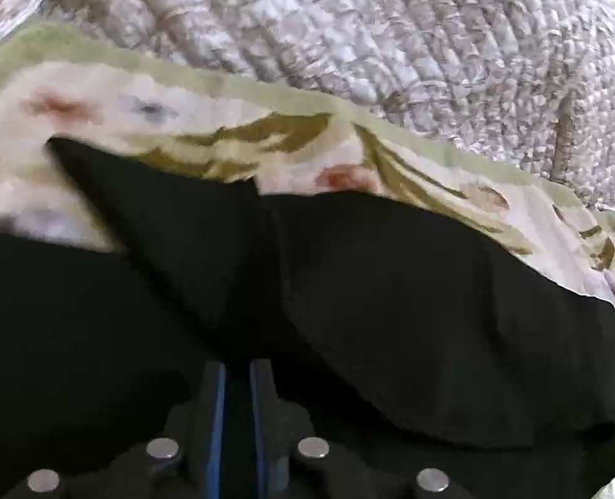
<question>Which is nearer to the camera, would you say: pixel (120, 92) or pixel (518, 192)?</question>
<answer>Pixel (120, 92)</answer>
